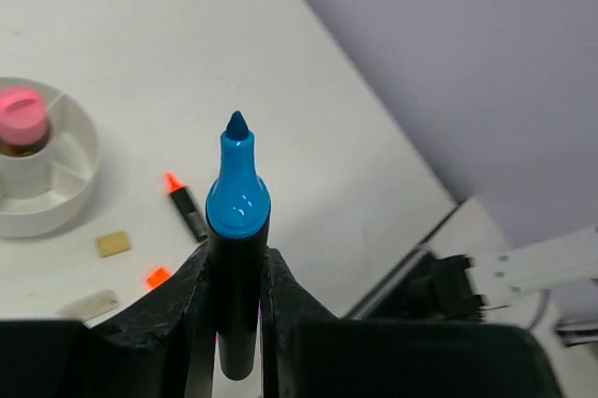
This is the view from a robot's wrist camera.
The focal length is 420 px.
A grasp on the blue-capped black marker requires a jaw opening of about 16 millimeters.
The distance from the camera to the blue-capped black marker is 105 millimeters.
